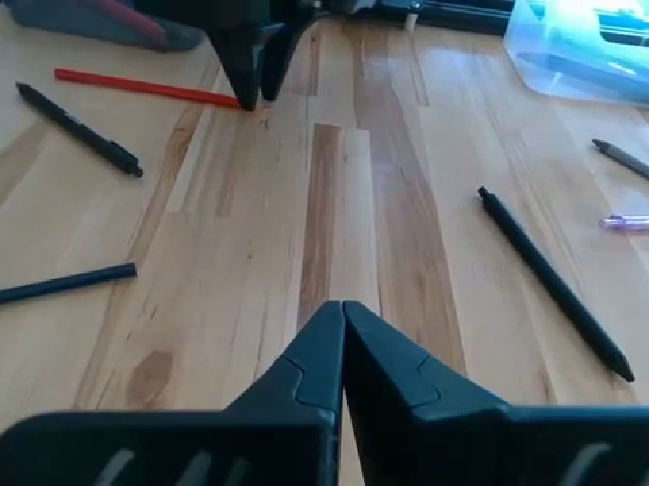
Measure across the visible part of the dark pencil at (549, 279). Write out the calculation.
Real size ~ 14.3 cm
Endpoints: (479, 192), (631, 381)
Apparent size = sqrt((631 - 479)**2 + (381 - 192)**2) = 243 px
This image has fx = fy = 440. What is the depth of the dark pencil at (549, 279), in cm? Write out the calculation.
Depth = focal length * real size / apparent size = 440 * 14.3 / 243 = 25.9 cm
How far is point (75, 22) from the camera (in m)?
0.388
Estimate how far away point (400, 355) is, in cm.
7.5
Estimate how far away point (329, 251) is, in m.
0.263
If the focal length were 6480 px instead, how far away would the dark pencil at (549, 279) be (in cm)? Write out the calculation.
Depth = focal length * real size / apparent size = 6480 * 14.3 / 243 = 381.3 cm
